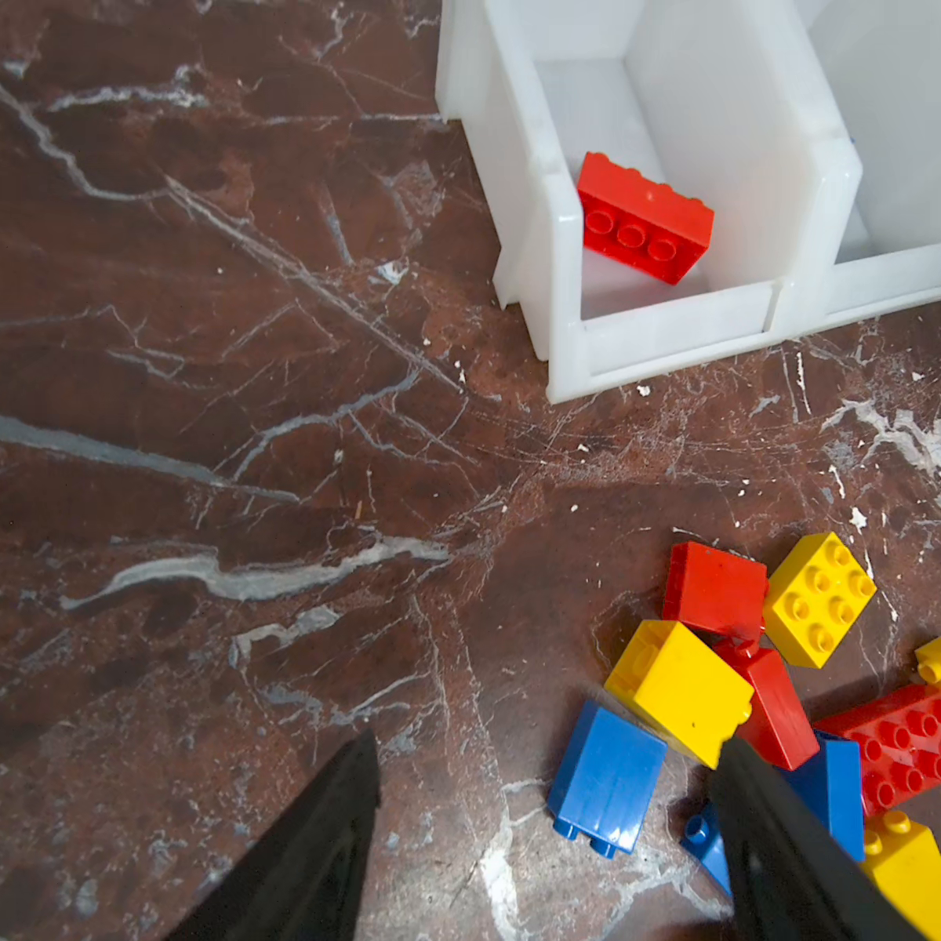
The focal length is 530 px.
**If every pixel's y were replaced by height minus y, which side would the blue brick near (614, 756) land on, left or right?**
Right.

**Relative to the small red lego near (645, 223), is a leftward gripper move in the camera view a move away from or toward it?**
Away from.

**With y measured downward from the top of the image, whose center has the higher y number, the small red lego near (645, 223) or the yellow brick near (682, 691)?**
The yellow brick.

**Scanning the photo from its left edge to its right, does the centre come before or after the small red lego near (645, 223)?**
Before.

**With pixel x increasing to the right, is the blue brick near (614, 756)'s x-coordinate minus the image centre's x negative or positive?**
Positive.

